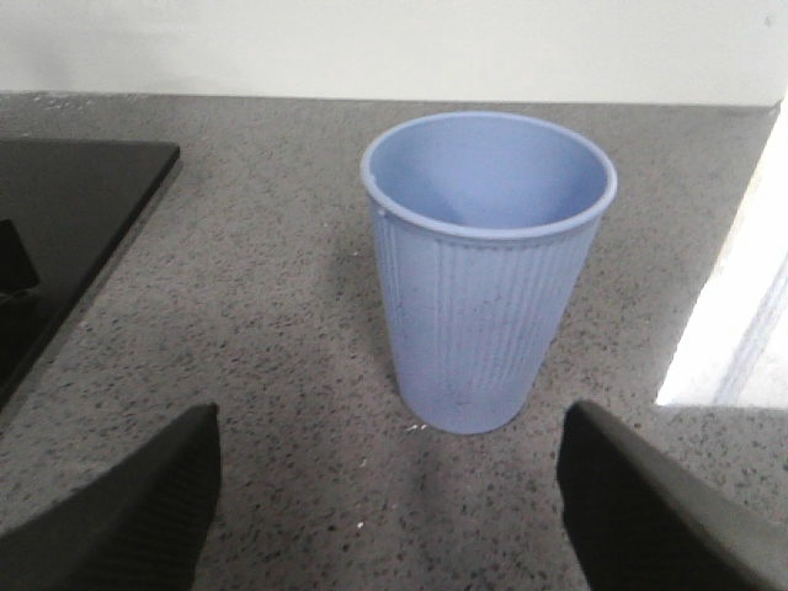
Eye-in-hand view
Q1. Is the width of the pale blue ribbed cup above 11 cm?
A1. nope

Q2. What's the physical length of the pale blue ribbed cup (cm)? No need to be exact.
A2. 11 cm

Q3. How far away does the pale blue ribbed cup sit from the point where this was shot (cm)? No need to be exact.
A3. 24 cm

